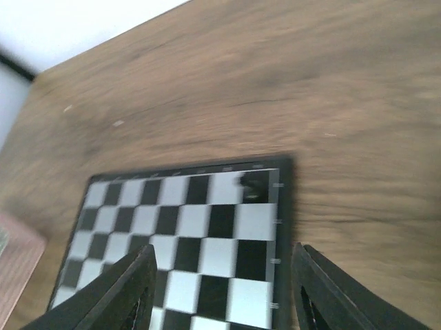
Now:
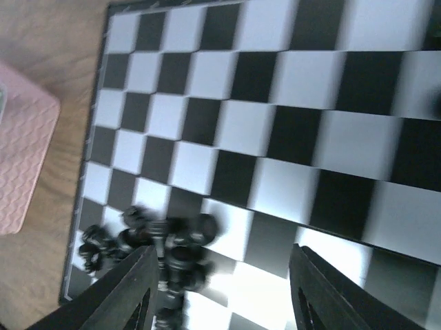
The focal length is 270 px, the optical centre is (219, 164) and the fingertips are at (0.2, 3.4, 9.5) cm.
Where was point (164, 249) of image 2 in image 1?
out of view
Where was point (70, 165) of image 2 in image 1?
[44, 292]
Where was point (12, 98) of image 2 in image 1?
[12, 239]
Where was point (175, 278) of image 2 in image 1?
out of view
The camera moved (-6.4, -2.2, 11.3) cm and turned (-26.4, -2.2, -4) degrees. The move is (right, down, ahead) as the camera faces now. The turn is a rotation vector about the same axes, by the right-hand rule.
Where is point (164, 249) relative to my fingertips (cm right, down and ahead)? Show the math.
Match in image 1: out of view, so can't triangulate
Depth ~ 17.7 cm
Right of the camera = (x - centre x) * depth / focal length = (164 - 219) * 17.7 / 270 = -3.6 cm
Down from the camera = (y - centre y) * depth / focal length = (249 - 164) * 17.7 / 270 = 5.6 cm
From the fingertips = (right, down, depth) - fingertips = (-3.6, 5.6, 17.7) - (0.2, 3.4, 9.5) = (-3.8, 2.2, 8.2) cm
Would the fingertips close on that exact spot? no
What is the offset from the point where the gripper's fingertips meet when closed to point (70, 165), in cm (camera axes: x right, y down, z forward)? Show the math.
Match in image 1: (44, 292)
Lens distortion: small, but the parallax is too slight for a reliable depth
Depth ~ 27.7 cm
Right of the camera ~ -15.4 cm
Down from the camera ~ 0.0 cm
From the fingertips = (right, down, depth) - fingertips = (-15.4, 0.0, 27.7) - (0.2, 3.4, 9.5) = (-15.6, -3.4, 18.2) cm
Would the fingertips close on that exact spot? no
